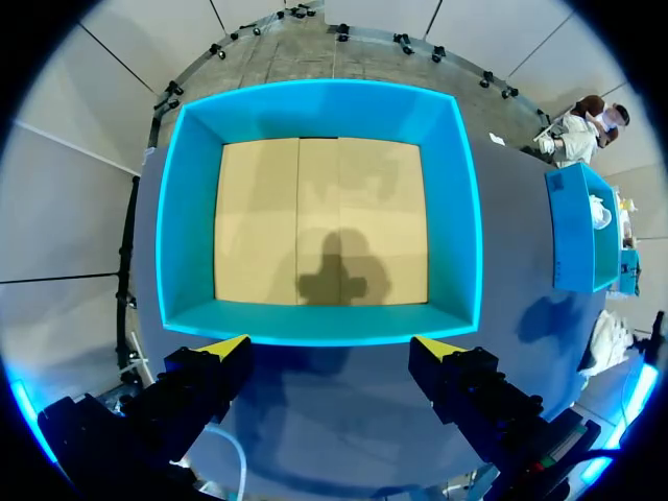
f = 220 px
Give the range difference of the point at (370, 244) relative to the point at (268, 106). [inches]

3.7

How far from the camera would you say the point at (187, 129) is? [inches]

8.8

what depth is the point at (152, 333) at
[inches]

13.4

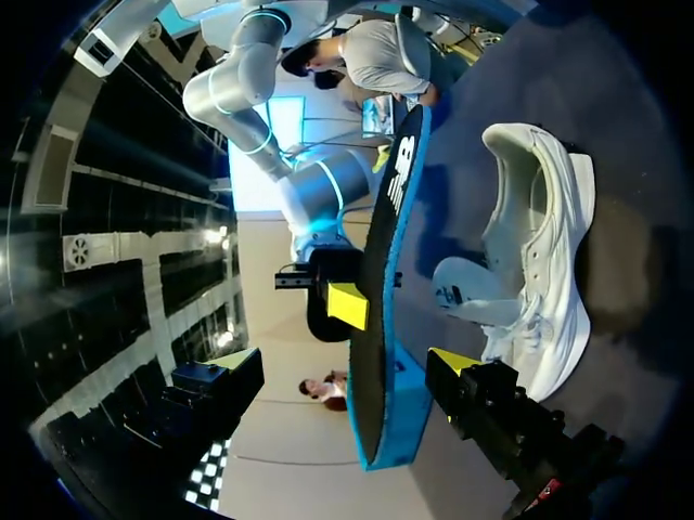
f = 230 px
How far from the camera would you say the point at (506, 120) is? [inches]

8.8

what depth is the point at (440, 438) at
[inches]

13.9

